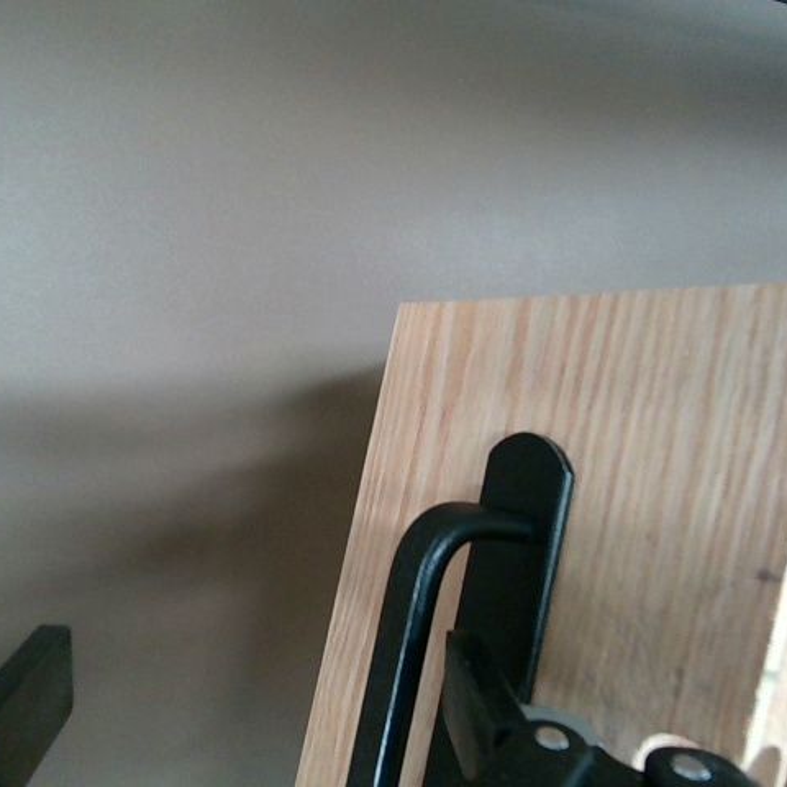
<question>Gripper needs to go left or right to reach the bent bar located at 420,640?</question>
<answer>It's right for the bent bar located at 420,640.</answer>
